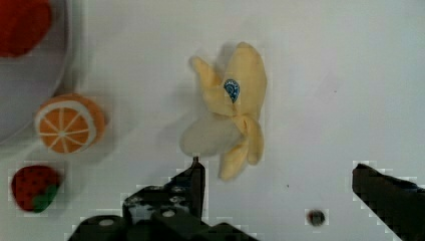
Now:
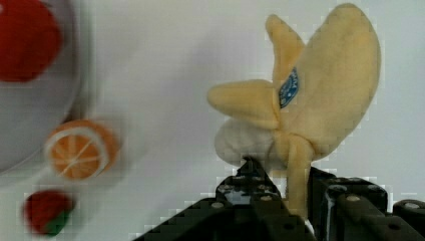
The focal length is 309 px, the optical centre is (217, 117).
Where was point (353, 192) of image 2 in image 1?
on the gripper
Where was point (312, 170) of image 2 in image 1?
on the gripper
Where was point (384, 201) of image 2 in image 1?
on the gripper
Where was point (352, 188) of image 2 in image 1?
on the gripper
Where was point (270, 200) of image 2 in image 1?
on the gripper
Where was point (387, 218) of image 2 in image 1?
on the gripper
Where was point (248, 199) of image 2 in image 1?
on the gripper
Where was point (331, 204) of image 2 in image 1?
on the gripper
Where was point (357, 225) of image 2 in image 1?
on the gripper
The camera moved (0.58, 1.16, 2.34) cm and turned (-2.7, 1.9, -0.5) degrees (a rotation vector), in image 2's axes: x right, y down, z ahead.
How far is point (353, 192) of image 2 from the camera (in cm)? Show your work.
Match in image 1: it moves with the camera, so can't triangulate
Estimated depth ≈ 12.4 cm
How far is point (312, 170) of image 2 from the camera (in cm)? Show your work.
Match in image 1: it moves with the camera, so can't triangulate
Estimated depth ≈ 15.8 cm
